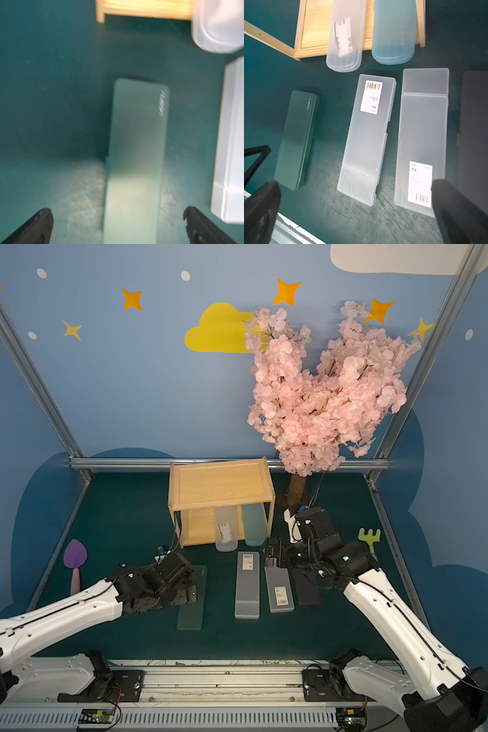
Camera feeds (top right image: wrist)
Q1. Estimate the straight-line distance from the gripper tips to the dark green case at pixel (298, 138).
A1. 300 millimeters

